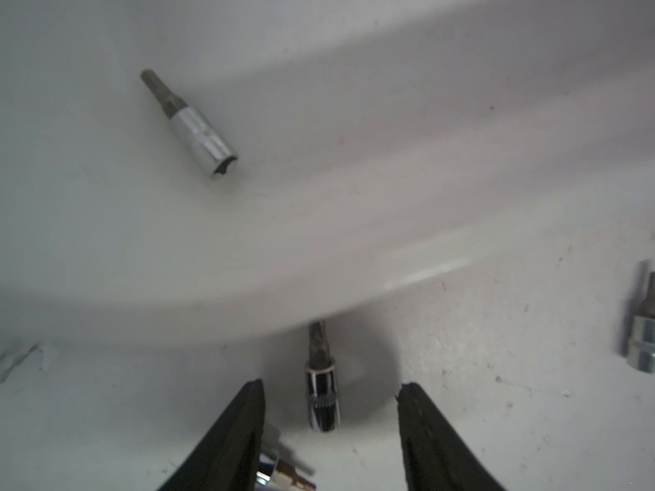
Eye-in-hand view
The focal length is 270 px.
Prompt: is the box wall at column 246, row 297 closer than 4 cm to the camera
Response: No

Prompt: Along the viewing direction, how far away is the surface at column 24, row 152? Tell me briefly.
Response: About 8.9 cm from the camera.

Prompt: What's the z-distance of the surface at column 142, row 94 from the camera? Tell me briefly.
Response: Estimated at 8.6 cm.

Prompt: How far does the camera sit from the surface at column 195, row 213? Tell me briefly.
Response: That's 9.2 cm.

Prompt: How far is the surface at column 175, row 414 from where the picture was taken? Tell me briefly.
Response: The surface at column 175, row 414 sits about 10.3 cm away.

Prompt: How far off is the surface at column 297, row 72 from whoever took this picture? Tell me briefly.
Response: About 8.3 cm from the camera.

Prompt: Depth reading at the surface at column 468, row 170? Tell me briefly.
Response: I'd say 9.0 cm.

